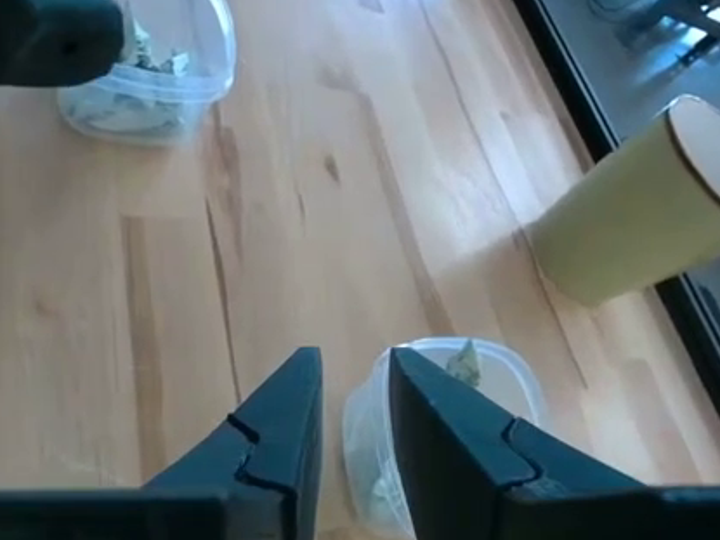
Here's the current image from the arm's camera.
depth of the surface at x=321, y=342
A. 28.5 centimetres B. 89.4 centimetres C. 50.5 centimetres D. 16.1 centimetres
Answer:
A.
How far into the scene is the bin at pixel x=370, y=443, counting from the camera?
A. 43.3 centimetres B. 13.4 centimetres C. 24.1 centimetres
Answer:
C.
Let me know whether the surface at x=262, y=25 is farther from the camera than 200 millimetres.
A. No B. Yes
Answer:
B.
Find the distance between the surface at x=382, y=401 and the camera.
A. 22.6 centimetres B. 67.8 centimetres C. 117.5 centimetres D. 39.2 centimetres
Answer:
A.
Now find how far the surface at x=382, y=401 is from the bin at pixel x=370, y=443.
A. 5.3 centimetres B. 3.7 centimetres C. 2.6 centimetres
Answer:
C.
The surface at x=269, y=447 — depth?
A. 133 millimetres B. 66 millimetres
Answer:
B.
